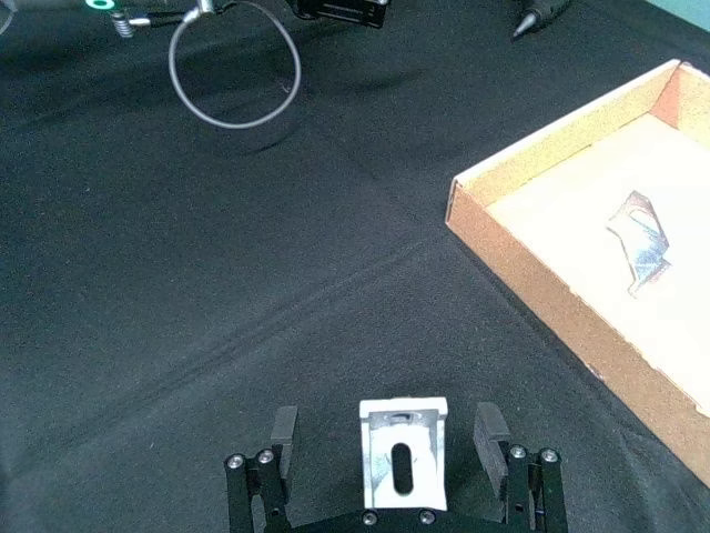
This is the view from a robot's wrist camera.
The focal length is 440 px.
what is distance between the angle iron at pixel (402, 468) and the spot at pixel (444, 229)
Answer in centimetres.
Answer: 14.2 cm
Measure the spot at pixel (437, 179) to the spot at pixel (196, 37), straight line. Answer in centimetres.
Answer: 26.2 cm
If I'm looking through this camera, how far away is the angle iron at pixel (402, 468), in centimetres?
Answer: 19.3 cm
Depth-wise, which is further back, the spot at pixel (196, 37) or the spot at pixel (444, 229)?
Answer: the spot at pixel (196, 37)
